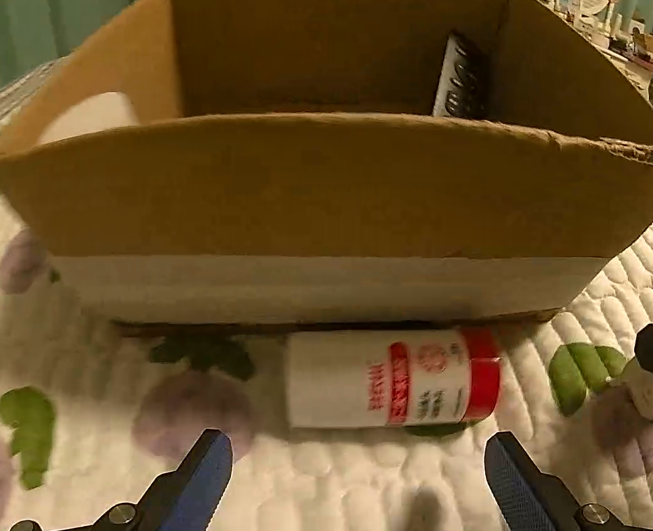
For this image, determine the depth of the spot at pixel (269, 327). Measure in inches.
Its depth is about 5.8in.

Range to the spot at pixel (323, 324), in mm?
140mm or so.

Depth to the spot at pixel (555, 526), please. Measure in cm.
Looks like 5.5cm.

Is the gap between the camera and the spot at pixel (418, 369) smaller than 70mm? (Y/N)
N

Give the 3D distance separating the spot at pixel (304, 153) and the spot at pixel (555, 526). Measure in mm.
I'd say 95mm.

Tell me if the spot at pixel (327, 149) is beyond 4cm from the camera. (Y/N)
Y

